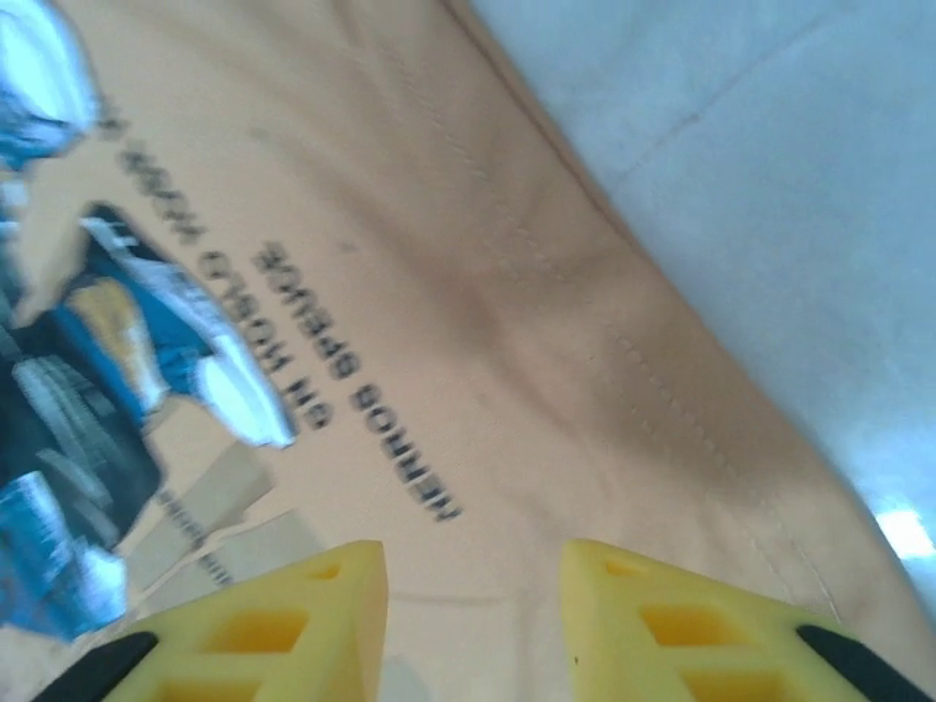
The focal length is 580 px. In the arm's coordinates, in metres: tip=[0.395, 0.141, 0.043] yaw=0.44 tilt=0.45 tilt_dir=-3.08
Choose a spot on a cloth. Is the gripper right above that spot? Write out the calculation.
Cloth: pixel (502, 388)
Going straight down, the gripper lands at: (534, 475)
Offset right in the picture ≈ -0.007 m
Offset up in the picture ≈ 0.019 m
Picture right, in the arm's axes = (cos(yaw), sin(yaw)) = (cos(0.44), sin(0.44)) = (0.905, 0.426)
Picture up, in the arm's axes = (-sin(yaw), cos(yaw)) = (-0.426, 0.905)
Move = offset right * picture right + offset up * picture up = -0.007 * (0.905, 0.426) + 0.019 * (-0.426, 0.905) = (-0.014, 0.014) m
Target = tip + move = (0.395, 0.141) + (-0.014, 0.014) = (0.381, 0.155) m
Distance to move = sqrt((-0.014)^2 + 0.014^2) = 0.01980 m
Lined up (within 0.02 m)? 0.01980 < 0.02, so yes
